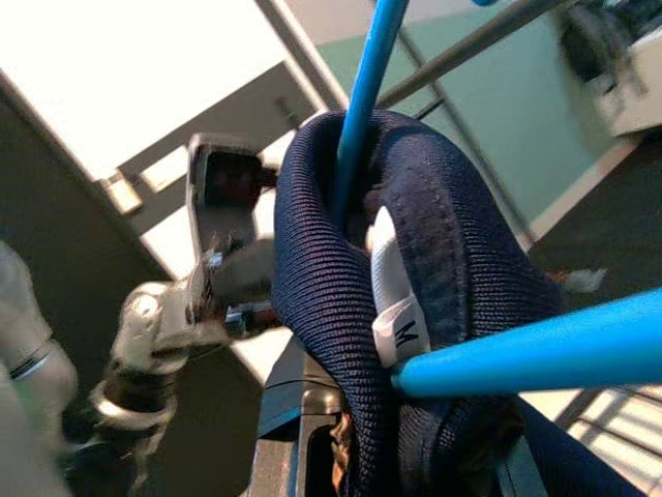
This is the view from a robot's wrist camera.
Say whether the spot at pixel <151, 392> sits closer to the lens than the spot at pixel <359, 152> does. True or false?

False.

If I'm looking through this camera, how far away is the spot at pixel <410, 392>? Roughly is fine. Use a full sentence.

The camera's distance to the spot at pixel <410, 392> comes out to 6 cm.

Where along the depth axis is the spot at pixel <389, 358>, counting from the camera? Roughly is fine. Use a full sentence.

In camera coordinates, the spot at pixel <389, 358> has a depth of 6 cm.

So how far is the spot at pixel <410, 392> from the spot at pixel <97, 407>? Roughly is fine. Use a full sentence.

A straight line from the spot at pixel <410, 392> to the spot at pixel <97, 407> would be 35 cm long.

